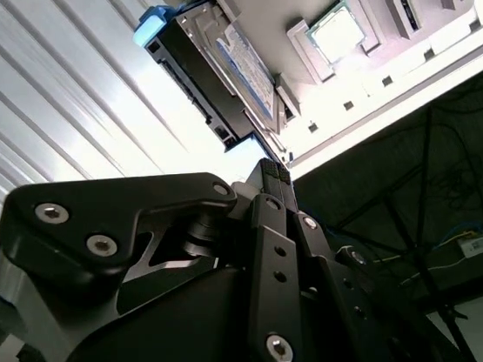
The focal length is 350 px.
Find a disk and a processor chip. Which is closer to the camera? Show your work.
Disk: pixel (233, 73), depth ~ 19.8 cm
Processor chip: pixel (341, 26), depth ~ 27.9 cm
Comparison: 19.8 < 27.9
Closer: disk
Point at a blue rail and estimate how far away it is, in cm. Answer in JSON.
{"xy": [156, 23], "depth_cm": 15.4}
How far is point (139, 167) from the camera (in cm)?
38.4
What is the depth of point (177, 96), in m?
0.338
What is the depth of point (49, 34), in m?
0.312
